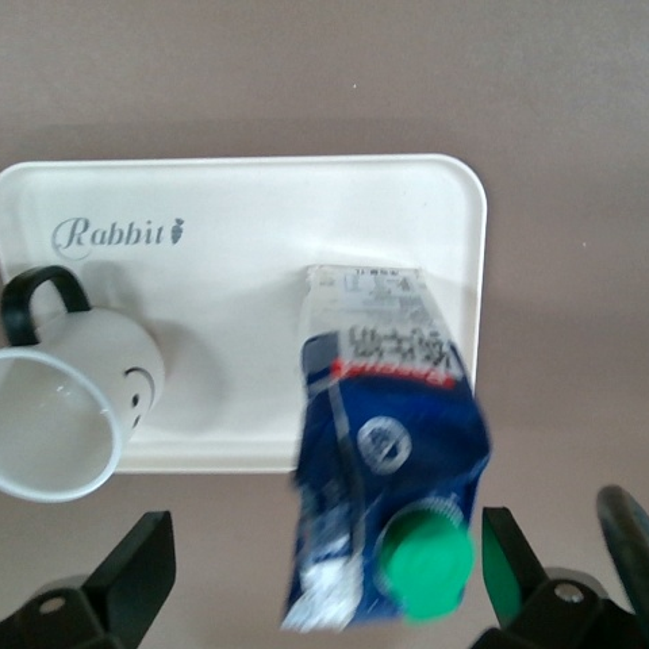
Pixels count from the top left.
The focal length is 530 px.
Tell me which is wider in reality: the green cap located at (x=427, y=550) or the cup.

the cup

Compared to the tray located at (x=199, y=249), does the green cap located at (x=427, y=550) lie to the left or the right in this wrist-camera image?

right

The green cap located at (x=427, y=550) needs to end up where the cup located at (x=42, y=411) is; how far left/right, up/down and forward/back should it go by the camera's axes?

left by 22.0 cm; up by 1.1 cm; forward by 17.7 cm

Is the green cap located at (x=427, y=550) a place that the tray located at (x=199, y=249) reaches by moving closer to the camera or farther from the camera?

closer

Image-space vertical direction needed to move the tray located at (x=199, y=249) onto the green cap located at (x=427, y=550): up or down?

down

